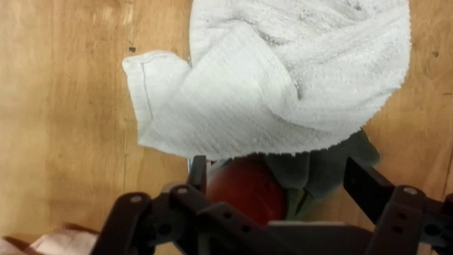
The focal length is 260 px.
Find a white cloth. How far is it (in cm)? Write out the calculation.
Position in the image: (269, 89)
Edges: (127, 79), (403, 79)
Size in pixels = 403 - 127 = 276 px
Real size ≈ 21.6 cm
Distance from the camera = focal length * real size / size in pixels = 260 * 21.6 / 276 = 20.3 cm
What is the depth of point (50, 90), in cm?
24.2
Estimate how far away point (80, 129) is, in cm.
24.6
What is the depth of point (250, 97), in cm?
19.1
